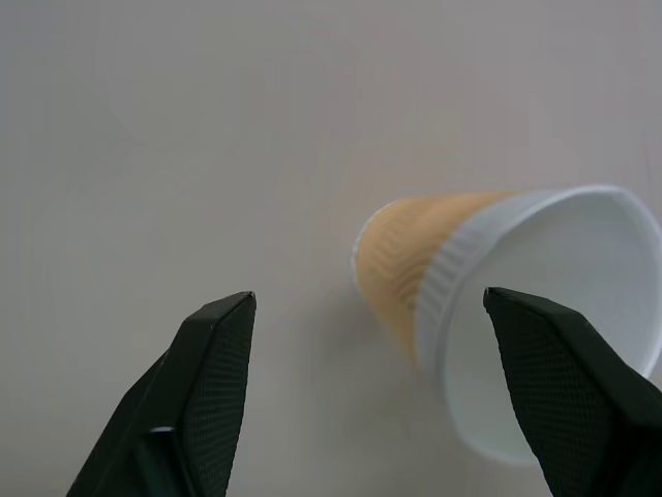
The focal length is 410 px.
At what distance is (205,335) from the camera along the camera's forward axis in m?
0.072

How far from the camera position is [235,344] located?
0.085m

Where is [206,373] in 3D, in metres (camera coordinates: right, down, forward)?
(-0.020, 0.020, 0.066)

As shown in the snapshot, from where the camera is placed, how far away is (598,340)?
70 millimetres

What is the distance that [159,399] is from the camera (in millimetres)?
61

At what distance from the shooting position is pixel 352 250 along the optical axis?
7.32 inches

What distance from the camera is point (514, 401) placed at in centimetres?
8.8

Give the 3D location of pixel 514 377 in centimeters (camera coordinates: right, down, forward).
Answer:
(4.1, 2.8, 8.8)

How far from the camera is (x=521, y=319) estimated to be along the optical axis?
0.086 metres

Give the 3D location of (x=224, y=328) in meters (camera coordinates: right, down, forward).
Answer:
(-0.019, 0.015, 0.078)

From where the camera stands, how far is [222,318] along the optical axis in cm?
7.8

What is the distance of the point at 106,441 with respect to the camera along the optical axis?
59mm

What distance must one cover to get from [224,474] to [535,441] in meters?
0.060

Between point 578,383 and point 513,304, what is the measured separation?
26 millimetres
